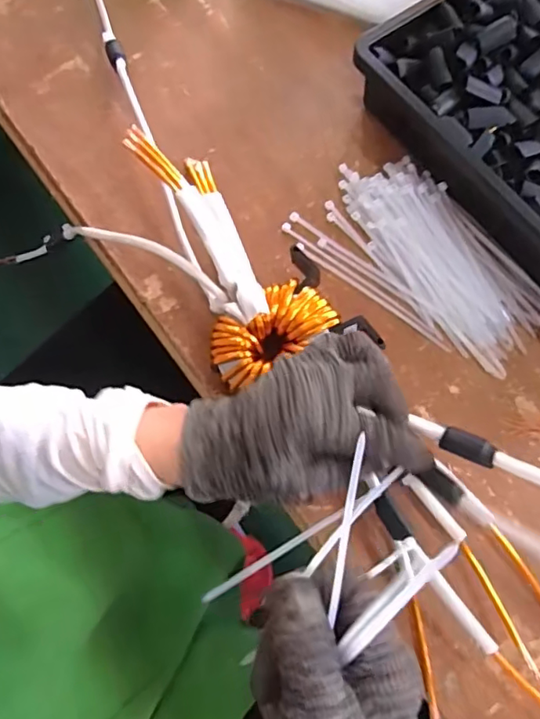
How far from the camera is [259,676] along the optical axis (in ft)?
0.789

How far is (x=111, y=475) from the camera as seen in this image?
31.7 centimetres

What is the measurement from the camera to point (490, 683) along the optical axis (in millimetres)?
359

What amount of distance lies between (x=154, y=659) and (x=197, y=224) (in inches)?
14.20

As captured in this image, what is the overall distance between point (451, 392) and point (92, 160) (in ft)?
1.134

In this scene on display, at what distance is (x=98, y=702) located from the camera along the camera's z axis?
1.419 feet

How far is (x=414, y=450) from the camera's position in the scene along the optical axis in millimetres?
314

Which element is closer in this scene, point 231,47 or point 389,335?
point 389,335

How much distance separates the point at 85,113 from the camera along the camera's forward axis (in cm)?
47.4

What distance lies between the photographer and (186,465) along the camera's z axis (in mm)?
311

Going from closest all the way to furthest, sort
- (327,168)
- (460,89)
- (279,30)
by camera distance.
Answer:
(460,89)
(327,168)
(279,30)

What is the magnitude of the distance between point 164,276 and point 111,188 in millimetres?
90

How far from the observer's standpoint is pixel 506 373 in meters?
0.418

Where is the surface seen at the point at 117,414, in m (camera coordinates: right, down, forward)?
(-0.089, 0.032, 0.330)

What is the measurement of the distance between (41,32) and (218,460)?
44.6cm

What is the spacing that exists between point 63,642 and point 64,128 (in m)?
0.415

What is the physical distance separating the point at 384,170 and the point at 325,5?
0.638 feet

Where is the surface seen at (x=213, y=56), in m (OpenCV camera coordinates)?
(-0.052, -0.285, 0.508)

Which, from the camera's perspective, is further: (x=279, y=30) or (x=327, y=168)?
(x=279, y=30)

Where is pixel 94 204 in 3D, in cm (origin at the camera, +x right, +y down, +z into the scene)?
(-14.6, -13.1, 46.1)

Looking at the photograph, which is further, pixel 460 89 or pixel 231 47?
pixel 231 47

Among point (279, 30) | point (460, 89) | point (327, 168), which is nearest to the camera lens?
point (460, 89)

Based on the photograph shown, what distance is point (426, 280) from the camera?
1.425 feet
